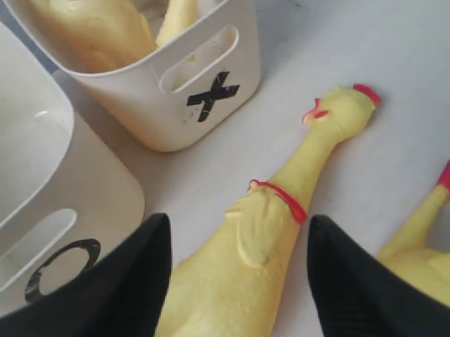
pre-approach end effector alignment for the yellow rubber chicken at 444,275 (cm; count right and up as positive) ... 12, -8
the yellow rubber chicken at 444,275 range from camera (cm) ... 21
